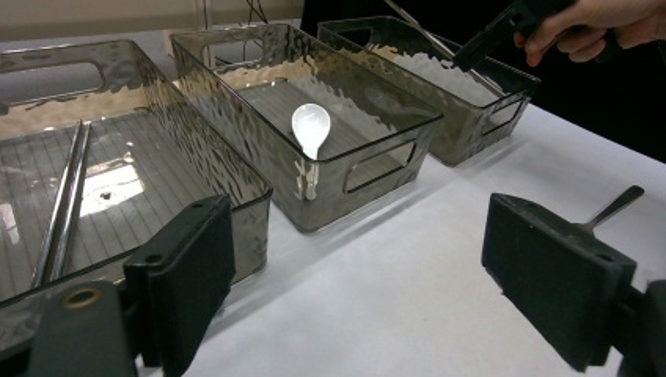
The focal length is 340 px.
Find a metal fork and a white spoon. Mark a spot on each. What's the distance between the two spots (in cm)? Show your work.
Metal fork: at (614, 208), depth ~ 36.6 cm
White spoon: at (310, 124), depth ~ 37.2 cm
Gap in the image plane ~ 34.3 cm
Depth gap = 37.2 - 36.6 = 0.6 cm
Straight-line distance = sqrt(gap in the image plane**2 + depth gap**2) = sqrt(34.3**2 + 0.6**2) = 34.3 cm
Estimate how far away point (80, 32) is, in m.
1.245
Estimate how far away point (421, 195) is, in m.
0.341
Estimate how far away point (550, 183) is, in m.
0.388
